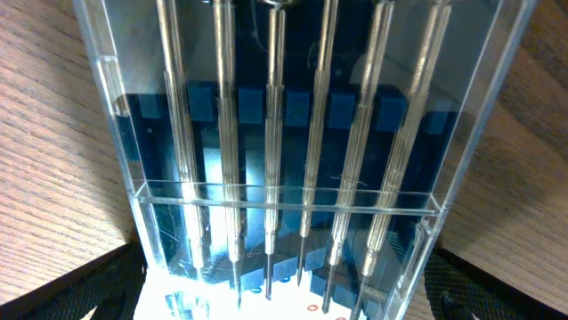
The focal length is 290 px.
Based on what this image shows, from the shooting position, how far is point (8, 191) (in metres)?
0.083

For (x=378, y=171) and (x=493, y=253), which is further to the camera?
(x=493, y=253)

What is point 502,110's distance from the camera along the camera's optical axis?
6.8 centimetres

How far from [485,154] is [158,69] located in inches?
3.24

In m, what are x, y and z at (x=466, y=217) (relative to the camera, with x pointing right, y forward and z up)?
(0.055, 0.085, -0.017)

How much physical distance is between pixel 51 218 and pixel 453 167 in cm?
11.7

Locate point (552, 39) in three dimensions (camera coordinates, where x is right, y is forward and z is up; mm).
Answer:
(57, 60, 25)

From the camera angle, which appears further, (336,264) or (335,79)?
(336,264)

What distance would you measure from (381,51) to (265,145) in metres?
0.032

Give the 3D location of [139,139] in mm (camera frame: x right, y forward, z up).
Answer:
(-34, 68, 5)

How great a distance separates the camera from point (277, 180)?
7.2 centimetres

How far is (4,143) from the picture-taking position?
7.5 centimetres

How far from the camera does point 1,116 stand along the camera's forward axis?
0.234ft

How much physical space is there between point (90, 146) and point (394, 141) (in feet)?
0.254

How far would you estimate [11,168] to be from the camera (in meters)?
0.079

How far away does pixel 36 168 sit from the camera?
7.9 cm

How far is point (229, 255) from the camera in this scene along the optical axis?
0.083m

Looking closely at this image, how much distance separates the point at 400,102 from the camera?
0.064 m

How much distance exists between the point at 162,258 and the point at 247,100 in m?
0.053

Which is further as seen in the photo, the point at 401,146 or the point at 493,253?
the point at 493,253

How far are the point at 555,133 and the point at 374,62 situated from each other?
0.052m
